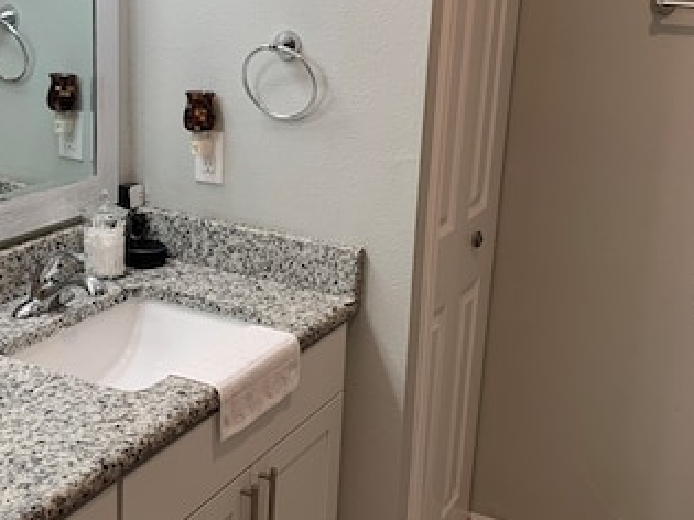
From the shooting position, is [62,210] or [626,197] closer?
[62,210]

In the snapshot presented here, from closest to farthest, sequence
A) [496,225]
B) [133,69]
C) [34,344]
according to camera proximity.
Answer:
[34,344] < [133,69] < [496,225]

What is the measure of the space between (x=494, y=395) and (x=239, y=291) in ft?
3.28

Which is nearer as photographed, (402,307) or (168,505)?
(168,505)

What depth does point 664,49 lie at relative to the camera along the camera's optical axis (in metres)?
2.45

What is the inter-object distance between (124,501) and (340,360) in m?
0.72

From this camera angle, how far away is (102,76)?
2144 mm

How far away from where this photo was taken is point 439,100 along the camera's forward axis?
1994mm

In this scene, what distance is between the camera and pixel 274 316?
196 centimetres

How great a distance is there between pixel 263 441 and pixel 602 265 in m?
1.12

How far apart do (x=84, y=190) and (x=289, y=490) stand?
74 centimetres

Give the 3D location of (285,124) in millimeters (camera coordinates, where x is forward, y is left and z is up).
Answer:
(2073, 122, 267)

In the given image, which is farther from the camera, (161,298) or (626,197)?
(626,197)

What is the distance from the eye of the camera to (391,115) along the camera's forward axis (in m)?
1.97

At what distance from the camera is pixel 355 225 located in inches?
81.2

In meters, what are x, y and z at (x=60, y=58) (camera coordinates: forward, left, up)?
(2.06, 0.58, 0.41)

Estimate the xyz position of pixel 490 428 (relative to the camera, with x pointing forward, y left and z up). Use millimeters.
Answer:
(2856, -367, -437)

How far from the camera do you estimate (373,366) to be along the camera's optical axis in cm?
213

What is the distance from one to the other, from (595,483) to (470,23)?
4.11 ft

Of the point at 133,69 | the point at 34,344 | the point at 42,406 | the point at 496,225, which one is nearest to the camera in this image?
the point at 42,406

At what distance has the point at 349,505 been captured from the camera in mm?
2251

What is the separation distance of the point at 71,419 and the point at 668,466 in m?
1.69

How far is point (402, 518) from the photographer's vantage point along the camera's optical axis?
2.22 metres
